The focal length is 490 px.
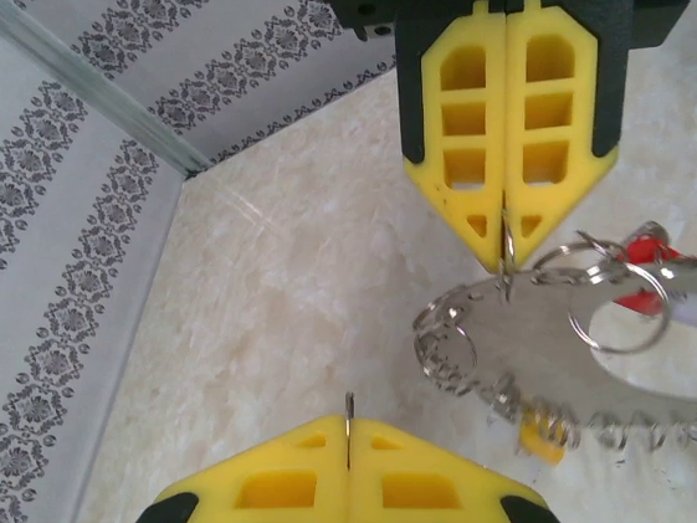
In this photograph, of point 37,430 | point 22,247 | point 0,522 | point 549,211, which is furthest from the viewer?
point 22,247

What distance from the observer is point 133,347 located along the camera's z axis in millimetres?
653

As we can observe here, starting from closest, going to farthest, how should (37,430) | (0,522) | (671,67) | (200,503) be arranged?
(200,503), (671,67), (0,522), (37,430)

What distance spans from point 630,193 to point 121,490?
0.561 meters

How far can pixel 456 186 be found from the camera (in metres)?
0.132

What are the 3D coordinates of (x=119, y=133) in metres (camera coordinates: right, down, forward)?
(-0.368, -0.206, 0.783)

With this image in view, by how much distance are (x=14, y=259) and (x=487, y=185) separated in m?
0.664

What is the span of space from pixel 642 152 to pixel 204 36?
1.887ft

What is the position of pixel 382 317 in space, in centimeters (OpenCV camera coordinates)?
(2.9, 4.9, 42.6)

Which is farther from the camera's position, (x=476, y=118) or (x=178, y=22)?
(x=178, y=22)

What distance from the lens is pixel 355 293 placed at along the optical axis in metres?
0.458

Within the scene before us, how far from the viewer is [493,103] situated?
0.115 m

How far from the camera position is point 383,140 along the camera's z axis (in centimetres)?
54.9

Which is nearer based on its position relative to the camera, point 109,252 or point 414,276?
point 414,276

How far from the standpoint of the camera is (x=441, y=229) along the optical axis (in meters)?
0.435

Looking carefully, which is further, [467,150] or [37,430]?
[37,430]

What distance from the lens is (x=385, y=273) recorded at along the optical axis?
1.467ft

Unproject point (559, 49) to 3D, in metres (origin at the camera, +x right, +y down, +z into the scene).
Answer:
(0.048, -0.049, 0.112)

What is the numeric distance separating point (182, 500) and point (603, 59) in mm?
117

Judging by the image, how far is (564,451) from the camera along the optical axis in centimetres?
29.0

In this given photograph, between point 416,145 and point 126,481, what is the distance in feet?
1.789

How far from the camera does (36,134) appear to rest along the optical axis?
2.199 feet

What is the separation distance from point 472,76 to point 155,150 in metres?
0.803
